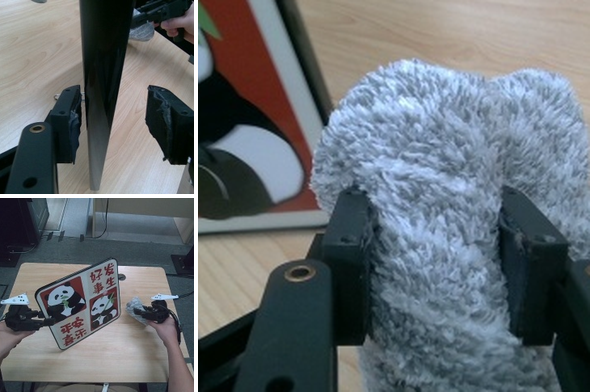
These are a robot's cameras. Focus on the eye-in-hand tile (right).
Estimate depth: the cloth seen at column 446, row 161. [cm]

Maybe 8.7 centimetres.

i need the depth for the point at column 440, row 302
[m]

0.079 metres from the camera.

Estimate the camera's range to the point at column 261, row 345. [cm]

Roughly 5.3 centimetres from the viewpoint.

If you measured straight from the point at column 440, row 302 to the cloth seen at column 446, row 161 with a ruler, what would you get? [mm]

Looks like 32 millimetres.

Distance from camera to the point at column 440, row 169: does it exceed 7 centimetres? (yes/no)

Yes.

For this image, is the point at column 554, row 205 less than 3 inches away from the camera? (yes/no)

No.

